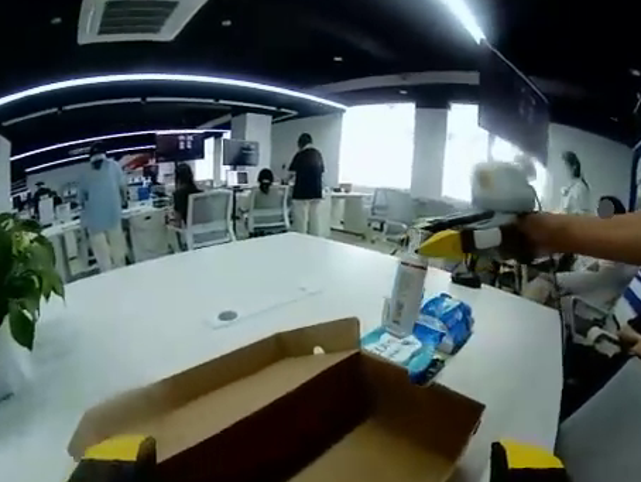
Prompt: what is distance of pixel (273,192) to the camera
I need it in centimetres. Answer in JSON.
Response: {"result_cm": 340}

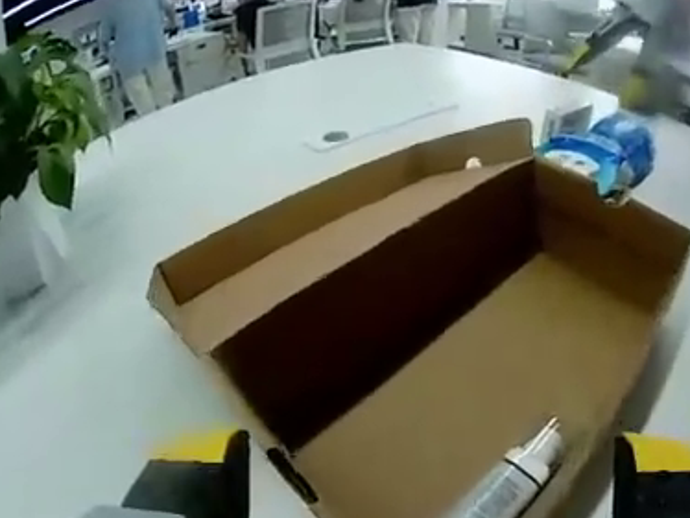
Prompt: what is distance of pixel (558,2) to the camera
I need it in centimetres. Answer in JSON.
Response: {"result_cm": 332}

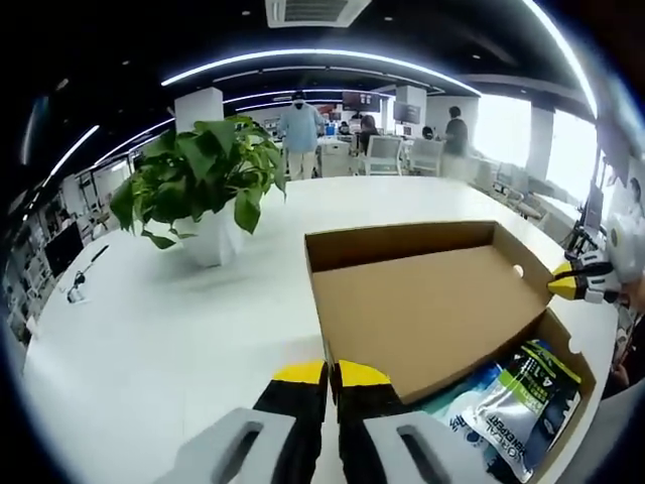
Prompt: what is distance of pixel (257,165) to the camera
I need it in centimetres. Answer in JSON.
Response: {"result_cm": 35}

